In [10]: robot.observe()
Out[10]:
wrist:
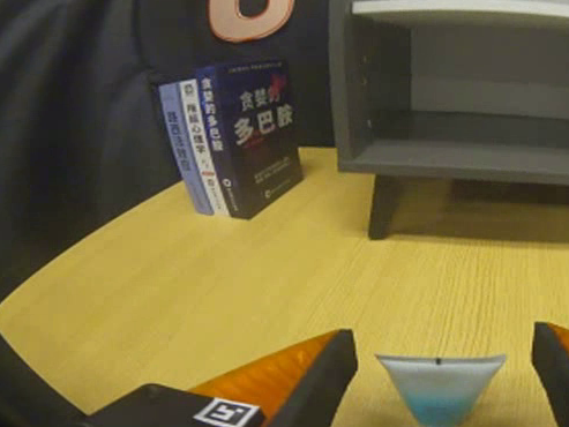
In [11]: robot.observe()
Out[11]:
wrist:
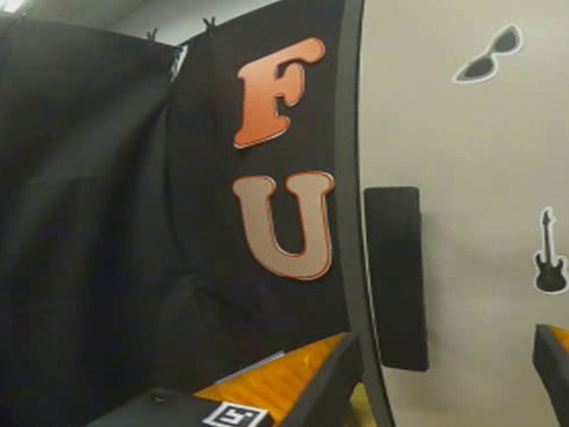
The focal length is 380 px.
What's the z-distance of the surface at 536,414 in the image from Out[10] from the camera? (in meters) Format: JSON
{"value_m": 0.182}
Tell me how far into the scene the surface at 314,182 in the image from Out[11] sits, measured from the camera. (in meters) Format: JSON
{"value_m": 0.898}
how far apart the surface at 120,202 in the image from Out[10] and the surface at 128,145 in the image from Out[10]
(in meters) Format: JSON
{"value_m": 0.195}
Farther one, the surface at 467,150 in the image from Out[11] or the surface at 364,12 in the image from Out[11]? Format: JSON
{"value": "surface at 364,12 in the image from Out[11]"}
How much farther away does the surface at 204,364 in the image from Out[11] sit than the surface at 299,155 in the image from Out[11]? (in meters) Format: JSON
{"value_m": 0.148}
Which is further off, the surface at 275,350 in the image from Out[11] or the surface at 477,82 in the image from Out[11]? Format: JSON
{"value": "surface at 275,350 in the image from Out[11]"}
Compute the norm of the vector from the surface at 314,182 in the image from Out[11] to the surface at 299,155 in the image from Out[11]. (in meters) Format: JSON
{"value_m": 0.093}
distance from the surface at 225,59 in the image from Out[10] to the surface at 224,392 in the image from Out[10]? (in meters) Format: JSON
{"value_m": 1.015}
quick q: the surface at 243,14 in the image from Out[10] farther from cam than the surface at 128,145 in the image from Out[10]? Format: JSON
{"value": false}
